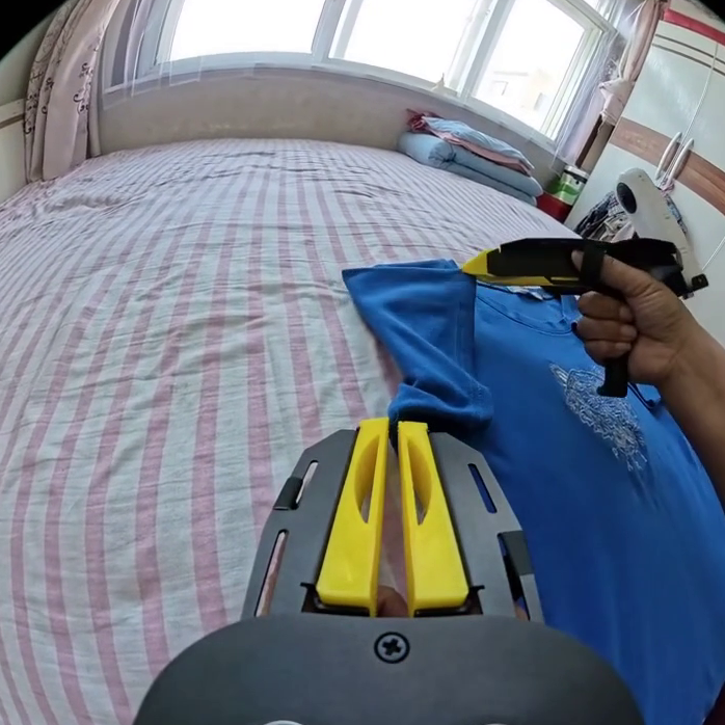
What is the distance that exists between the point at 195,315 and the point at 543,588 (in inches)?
17.28

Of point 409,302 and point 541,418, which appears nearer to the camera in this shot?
point 541,418

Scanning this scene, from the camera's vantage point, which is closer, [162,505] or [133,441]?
[162,505]

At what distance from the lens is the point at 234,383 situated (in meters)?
0.259

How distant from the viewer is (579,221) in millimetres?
1886

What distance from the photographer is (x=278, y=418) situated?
0.795 feet

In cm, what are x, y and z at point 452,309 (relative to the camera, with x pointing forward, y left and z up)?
(35.3, -11.0, 6.9)

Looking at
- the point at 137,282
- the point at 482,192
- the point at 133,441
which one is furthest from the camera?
the point at 482,192

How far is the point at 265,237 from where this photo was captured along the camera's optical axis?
0.471 meters

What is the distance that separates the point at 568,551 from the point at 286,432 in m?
0.270

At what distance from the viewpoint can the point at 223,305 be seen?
1.089ft

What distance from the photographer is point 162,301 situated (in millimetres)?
320

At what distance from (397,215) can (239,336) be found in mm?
516

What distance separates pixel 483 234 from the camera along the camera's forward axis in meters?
0.710

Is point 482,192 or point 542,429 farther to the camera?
point 482,192

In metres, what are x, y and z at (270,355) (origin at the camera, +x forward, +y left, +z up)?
(0.292, 0.093, 0.009)

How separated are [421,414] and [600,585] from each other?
0.238 m

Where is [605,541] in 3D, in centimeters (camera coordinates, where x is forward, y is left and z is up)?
(18.4, -23.7, -16.1)

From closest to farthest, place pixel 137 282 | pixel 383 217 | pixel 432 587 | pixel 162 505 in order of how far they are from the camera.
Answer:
1. pixel 432 587
2. pixel 162 505
3. pixel 137 282
4. pixel 383 217

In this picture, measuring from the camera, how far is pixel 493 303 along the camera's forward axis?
17.13 inches

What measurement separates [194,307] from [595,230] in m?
2.427

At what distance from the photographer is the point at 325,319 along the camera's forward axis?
349 millimetres

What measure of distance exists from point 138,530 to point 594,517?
39.8cm
